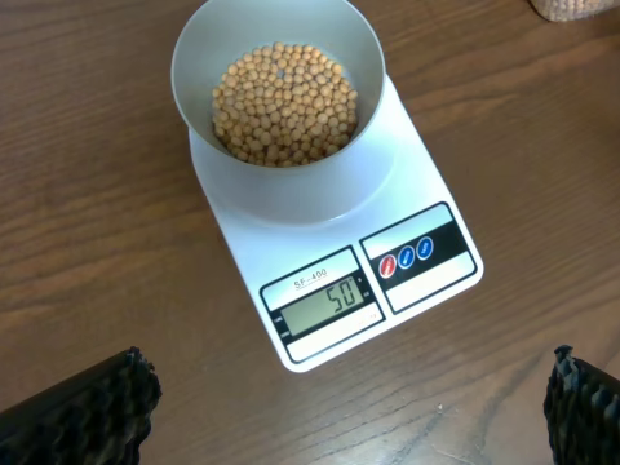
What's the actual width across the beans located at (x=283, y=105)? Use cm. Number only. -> 9.3
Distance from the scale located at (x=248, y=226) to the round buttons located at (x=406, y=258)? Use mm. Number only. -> 108
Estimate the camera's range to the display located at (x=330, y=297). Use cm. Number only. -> 27.8
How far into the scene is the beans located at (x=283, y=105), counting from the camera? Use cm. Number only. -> 26.9
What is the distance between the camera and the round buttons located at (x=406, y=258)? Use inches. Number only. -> 11.3
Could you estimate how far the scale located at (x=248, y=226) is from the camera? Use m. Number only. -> 0.277
